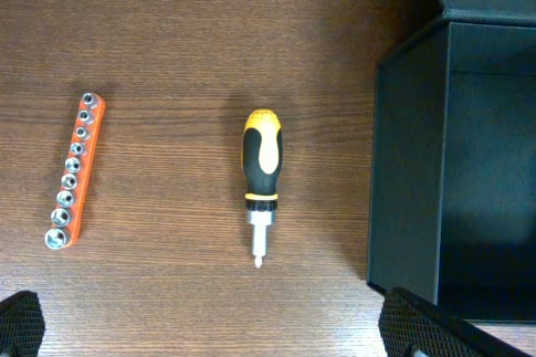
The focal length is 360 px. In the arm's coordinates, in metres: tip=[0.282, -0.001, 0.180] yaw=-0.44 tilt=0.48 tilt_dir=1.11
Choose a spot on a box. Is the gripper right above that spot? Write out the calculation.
Box: pixel (468, 240)
Spot straight below the gripper: (210, 230)
Error right in the picture ≈ 0.210 m
Error up in the picture ≈ -0.006 m
Picture right, in the arm's axes = (cos(yaw), sin(yaw)) = (cos(-0.44), sin(-0.44)) = (0.905, -0.426)
Picture up, in the arm's axes = (-sin(yaw), cos(yaw)) = (0.426, 0.905)
Move = error right × picture right + error up × picture up = 0.210 × (0.905, -0.426) + (-0.006) × (0.426, 0.905) = (0.187, -0.095) m
New position = tip + move = (0.282, -0.001) + (0.187, -0.095) = (0.469, -0.096) m
Distance to move = √(0.187² + (-0.095)²) = 0.210 m
Lined up (within 0.02 m)? 0.210 ≥ 0.02, so no
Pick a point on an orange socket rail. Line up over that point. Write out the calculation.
Orange socket rail: pixel (62, 235)
Spot straight below the gripper: (210, 230)
Error right in the picture ≈ -0.111 m
Error up in the picture ≈ -0.003 m
Picture right, in the arm's axes = (cos(yaw), sin(yaw)) = (cos(-0.44), sin(-0.44)) = (0.905, -0.426)
Picture up, in the arm's axes = (-sin(yaw), cos(yaw)) = (0.426, 0.905)
Move = error right × picture right + error up × picture up = -0.111 × (0.905, -0.426) + (-0.003) × (0.426, 0.905) = (-0.102, 0.045) m
New position = tip + move = (0.282, -0.001) + (-0.102, 0.045) = (0.180, 0.044) m
Distance to move = √((-0.102)² + 0.045²) = 0.111 m
Lined up already (within 0.02 m)? 0.111 ≥ 0.02, so no
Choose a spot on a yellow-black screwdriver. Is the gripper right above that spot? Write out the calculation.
Yellow-black screwdriver: pixel (261, 158)
Spot straight below the gripper: (210, 230)
Error right in the picture ≈ 0.036 m
Error up in the picture ≈ 0.056 m
Picture right, in the arm's axes = (cos(yaw), sin(yaw)) = (cos(-0.44), sin(-0.44)) = (0.905, -0.426)
Picture up, in the arm's axes = (-sin(yaw), cos(yaw)) = (0.426, 0.905)
Move = error right × picture right + error up × picture up = 0.036 × (0.905, -0.426) + 0.056 × (0.426, 0.905) = (0.056, 0.035) m
New position = tip + move = (0.282, -0.001) + (0.056, 0.035) = (0.338, 0.034) m
Distance to move = √(0.056² + 0.035²) = 0.066 m
Lined up (within 0.02 m)? 0.066 ≥ 0.02, so no
